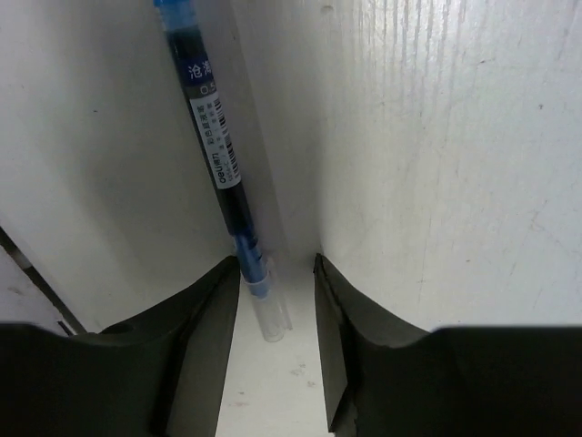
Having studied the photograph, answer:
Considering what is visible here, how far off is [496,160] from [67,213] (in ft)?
0.51

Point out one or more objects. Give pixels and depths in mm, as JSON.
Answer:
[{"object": "blue pen", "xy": [214, 127], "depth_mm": 105}]

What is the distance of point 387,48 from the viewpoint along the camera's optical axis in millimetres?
99

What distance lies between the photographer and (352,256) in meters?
0.15

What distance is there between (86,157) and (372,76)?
0.10 m

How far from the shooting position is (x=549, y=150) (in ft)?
0.38

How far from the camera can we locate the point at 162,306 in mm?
92

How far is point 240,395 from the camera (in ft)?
0.71

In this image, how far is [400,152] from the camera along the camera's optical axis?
0.387ft

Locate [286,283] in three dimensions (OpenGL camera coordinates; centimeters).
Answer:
(-0.2, -2.6, -15.6)

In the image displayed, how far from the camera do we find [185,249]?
144mm

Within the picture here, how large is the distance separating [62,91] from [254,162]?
2.41 inches

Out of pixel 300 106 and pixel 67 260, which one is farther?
pixel 67 260

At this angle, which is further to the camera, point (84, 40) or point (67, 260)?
point (67, 260)

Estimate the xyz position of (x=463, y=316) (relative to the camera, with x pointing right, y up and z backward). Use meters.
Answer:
(0.082, -0.044, -0.169)

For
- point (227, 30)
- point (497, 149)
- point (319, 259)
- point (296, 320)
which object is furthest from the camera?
point (296, 320)

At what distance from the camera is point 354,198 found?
12.9 cm
